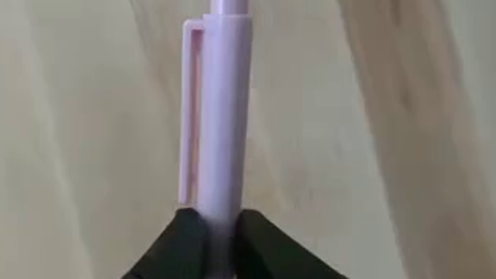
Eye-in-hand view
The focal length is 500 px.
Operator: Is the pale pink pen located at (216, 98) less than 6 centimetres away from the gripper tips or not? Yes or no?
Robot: yes
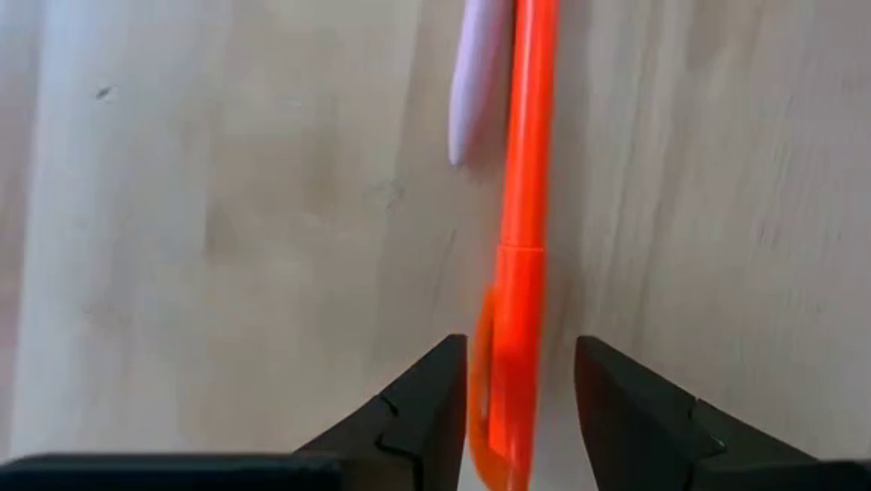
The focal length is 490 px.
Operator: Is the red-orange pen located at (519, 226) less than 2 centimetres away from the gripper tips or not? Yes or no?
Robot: no
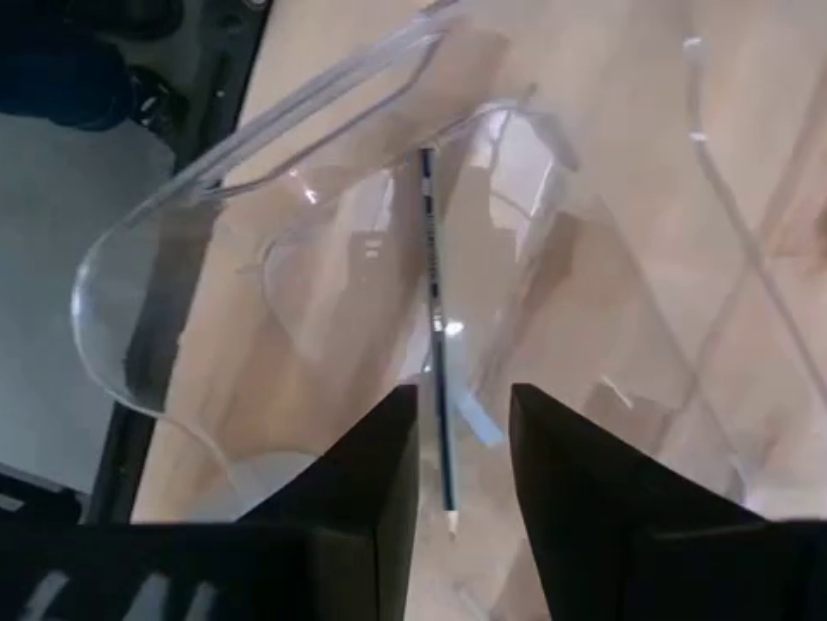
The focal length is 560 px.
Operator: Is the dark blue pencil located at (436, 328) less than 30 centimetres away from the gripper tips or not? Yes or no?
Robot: yes
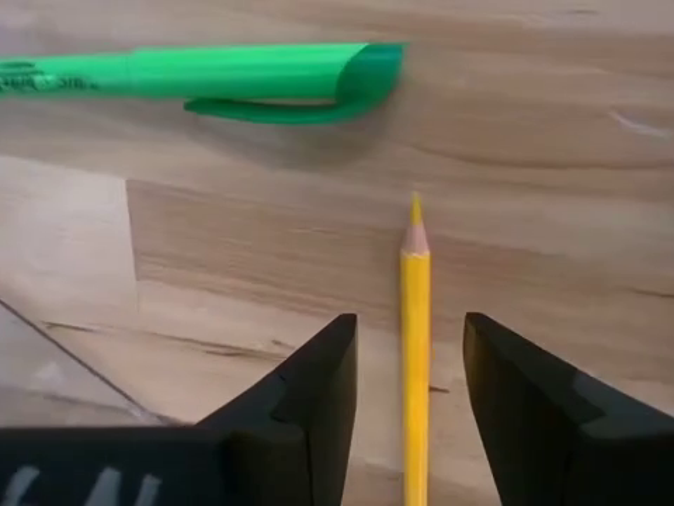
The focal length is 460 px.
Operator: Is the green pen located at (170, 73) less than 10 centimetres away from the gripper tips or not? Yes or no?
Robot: yes
